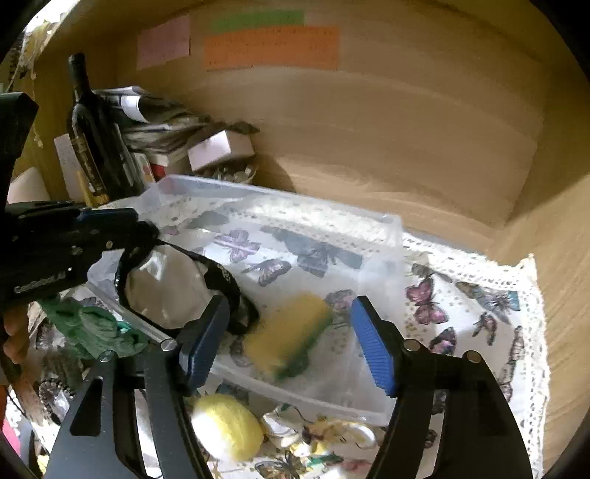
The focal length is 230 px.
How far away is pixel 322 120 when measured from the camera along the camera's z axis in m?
0.277

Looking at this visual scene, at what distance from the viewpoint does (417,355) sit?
68mm

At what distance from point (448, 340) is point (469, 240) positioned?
0.221 meters

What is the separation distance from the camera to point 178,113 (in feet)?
0.960

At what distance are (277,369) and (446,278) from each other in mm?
203

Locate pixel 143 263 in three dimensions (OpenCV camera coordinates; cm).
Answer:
(-12.8, 1.7, 17.1)

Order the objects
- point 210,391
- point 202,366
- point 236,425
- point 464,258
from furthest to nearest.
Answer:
point 464,258
point 210,391
point 236,425
point 202,366

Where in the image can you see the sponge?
(290, 335)

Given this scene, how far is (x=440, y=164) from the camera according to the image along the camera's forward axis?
0.821 ft

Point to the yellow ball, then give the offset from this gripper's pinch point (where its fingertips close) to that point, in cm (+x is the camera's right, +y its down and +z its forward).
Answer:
[227, 426], offset (-3.4, 6.2, -3.9)

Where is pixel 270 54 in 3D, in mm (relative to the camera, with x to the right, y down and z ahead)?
(-25, -260, 231)

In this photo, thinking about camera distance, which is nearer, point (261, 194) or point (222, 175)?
point (261, 194)

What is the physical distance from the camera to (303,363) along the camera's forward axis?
0.162 m

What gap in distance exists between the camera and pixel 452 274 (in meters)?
0.218

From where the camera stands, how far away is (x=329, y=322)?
187 millimetres

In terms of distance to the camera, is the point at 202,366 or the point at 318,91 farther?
the point at 318,91

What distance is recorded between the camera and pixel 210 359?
8.0cm

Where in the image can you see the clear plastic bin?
(384, 221)

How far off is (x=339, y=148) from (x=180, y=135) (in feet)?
0.737
